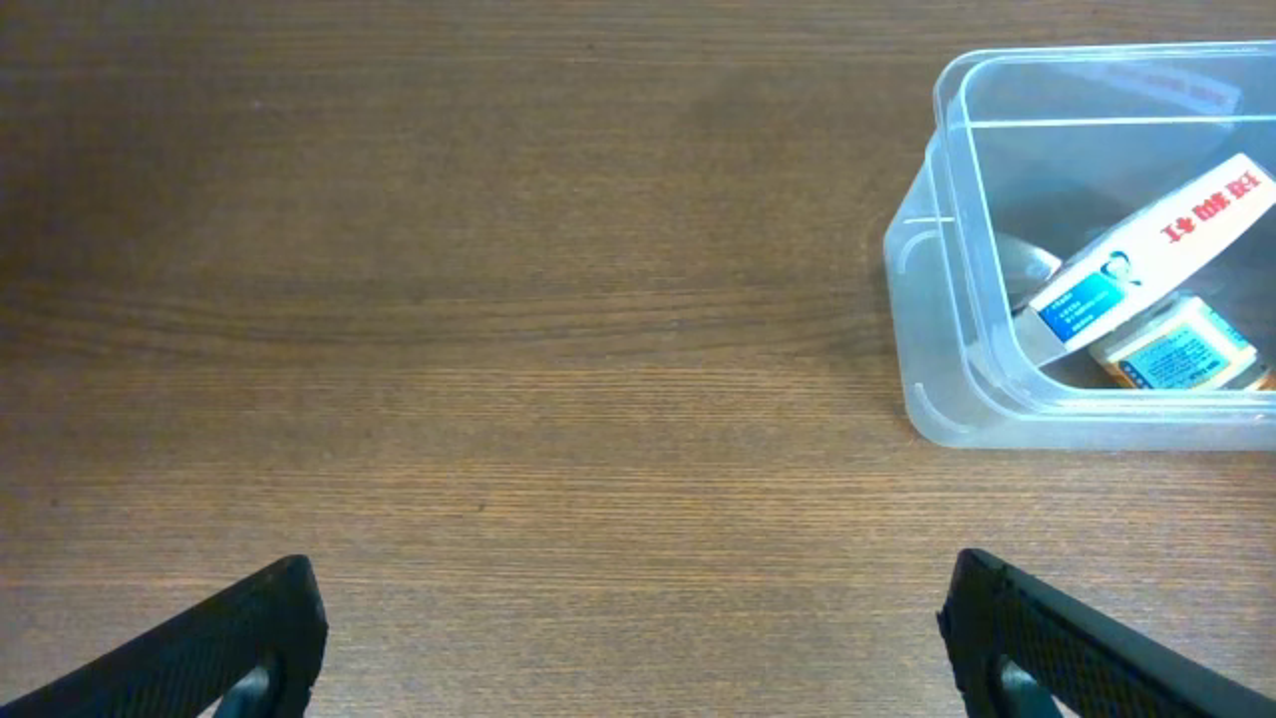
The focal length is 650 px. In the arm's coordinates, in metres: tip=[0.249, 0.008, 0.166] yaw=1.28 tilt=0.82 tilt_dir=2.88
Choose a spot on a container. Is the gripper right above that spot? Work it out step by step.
Container: pixel (1083, 128)
Going straight down, the gripper lands at: (648, 602)
Offset right in the image ~ 0.173 m
Offset up in the image ~ 0.176 m
Image right, in the arm's axes = (cos(yaw), sin(yaw)) = (cos(1.28), sin(1.28)) = (0.287, 0.958)
Image up, in the arm's axes = (-sin(yaw), cos(yaw)) = (-0.958, 0.287)
Move = offset right * image right + offset up * image up = 0.173 * (0.287, 0.958) + 0.176 * (-0.958, 0.287) = (-0.119, 0.216) m
Goal = tip + move = (0.249, 0.008) + (-0.119, 0.216) = (0.130, 0.224) m
Distance to move = sqrt((-0.119)**2 + 0.216**2) = 0.247 m
Lined up (within 0.02 m)? 0.247 >= 0.02, so no
